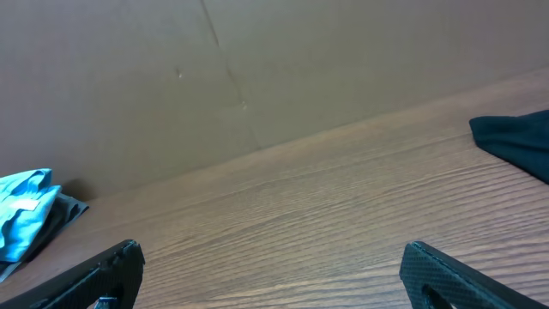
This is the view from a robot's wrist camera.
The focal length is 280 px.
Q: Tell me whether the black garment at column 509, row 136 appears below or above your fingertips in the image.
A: Above
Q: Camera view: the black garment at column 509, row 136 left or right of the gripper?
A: Right
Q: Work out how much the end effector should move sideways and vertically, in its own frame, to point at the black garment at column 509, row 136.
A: Right by 314 mm and down by 60 mm
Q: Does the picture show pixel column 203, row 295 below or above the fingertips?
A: Below
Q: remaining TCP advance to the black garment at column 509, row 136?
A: 272 mm
